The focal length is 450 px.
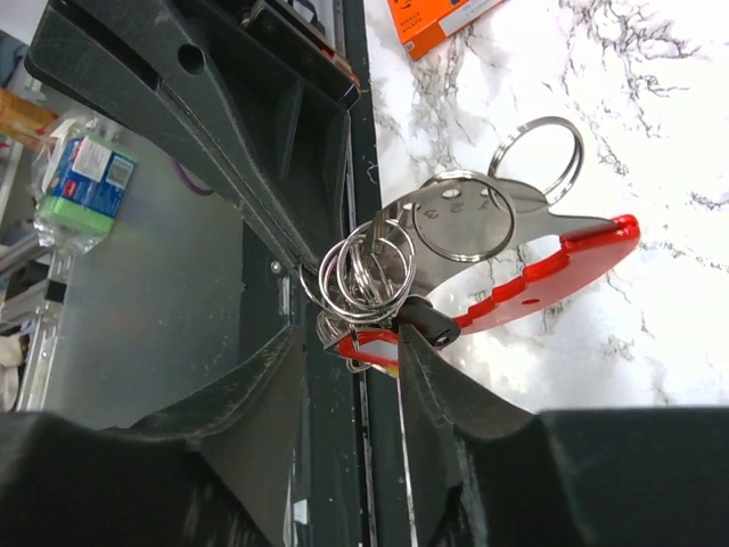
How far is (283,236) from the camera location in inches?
5.60

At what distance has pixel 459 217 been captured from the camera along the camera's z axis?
125 millimetres

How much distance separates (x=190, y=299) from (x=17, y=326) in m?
0.531

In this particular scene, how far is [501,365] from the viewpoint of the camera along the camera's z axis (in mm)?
279

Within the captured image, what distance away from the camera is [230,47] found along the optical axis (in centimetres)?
15.6

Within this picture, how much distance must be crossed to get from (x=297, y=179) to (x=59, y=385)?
1.991ft

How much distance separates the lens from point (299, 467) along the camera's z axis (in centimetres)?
34.0

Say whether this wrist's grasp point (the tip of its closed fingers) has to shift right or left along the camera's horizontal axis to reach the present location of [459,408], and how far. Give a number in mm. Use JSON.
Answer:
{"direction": "right", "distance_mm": 22}

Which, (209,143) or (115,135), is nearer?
(209,143)

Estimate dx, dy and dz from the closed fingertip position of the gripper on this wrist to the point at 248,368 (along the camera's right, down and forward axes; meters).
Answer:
(-0.022, 0.002, -0.044)

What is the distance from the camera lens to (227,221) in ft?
1.584

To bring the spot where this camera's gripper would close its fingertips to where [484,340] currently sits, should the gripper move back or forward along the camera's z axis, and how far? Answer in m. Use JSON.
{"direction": "forward", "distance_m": 0.141}

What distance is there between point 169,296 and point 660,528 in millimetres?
535

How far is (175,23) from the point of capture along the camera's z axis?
0.133 m

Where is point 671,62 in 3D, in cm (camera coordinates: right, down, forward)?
(19.0, -13.4, 27.6)

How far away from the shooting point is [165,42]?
13.6cm

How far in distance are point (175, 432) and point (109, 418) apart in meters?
0.526

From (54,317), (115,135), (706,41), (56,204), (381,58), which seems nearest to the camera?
(706,41)

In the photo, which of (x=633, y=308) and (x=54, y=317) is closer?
(x=633, y=308)

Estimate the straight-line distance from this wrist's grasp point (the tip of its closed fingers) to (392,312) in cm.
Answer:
1.7

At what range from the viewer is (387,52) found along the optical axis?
1.395 ft

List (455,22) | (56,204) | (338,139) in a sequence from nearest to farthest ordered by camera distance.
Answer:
(338,139) < (455,22) < (56,204)

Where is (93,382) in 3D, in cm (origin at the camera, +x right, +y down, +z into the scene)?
(-33.5, 13.0, 54.2)

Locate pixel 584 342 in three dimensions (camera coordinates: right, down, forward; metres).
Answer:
(0.126, 0.038, 0.257)

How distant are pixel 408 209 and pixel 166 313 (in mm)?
444

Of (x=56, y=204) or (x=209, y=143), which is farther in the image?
(x=56, y=204)

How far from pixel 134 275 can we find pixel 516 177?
1.558 ft
